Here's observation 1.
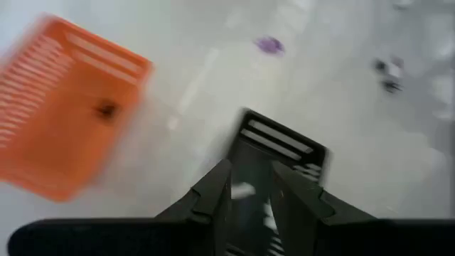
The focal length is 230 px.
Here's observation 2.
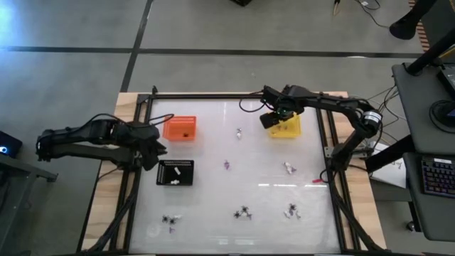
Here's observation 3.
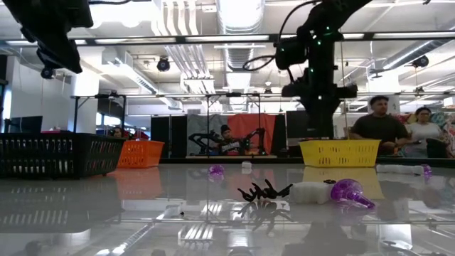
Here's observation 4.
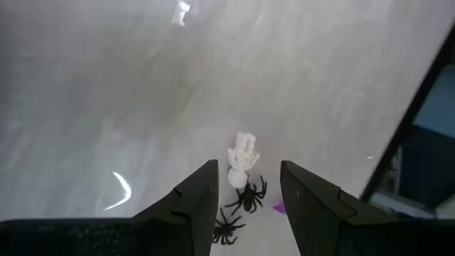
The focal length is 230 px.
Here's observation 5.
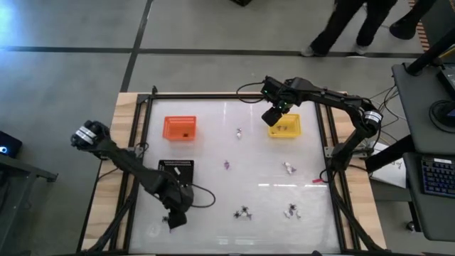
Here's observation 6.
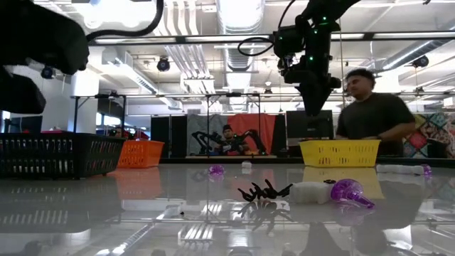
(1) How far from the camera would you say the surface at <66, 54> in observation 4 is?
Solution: 102 millimetres
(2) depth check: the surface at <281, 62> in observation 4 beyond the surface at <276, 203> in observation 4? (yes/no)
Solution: No
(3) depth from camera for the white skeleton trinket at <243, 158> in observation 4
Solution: 147 millimetres
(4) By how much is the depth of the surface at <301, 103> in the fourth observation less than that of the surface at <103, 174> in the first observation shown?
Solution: 90 millimetres
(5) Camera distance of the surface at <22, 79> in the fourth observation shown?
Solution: 99 millimetres
